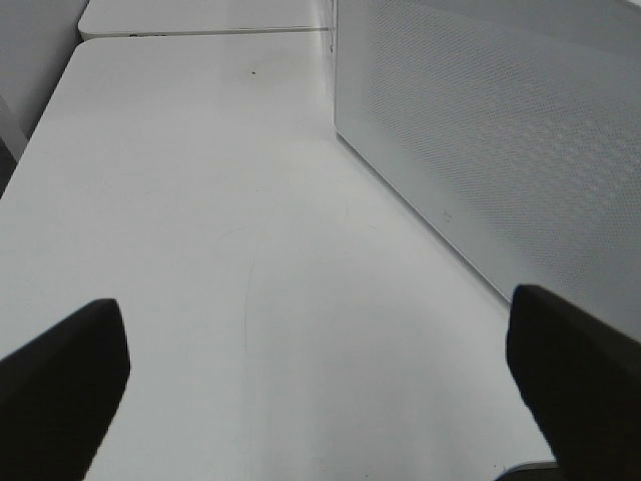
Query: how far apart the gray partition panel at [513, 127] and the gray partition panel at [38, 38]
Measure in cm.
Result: 61.2
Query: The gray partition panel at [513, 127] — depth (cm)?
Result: 32.5
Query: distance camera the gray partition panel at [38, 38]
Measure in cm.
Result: 64.8
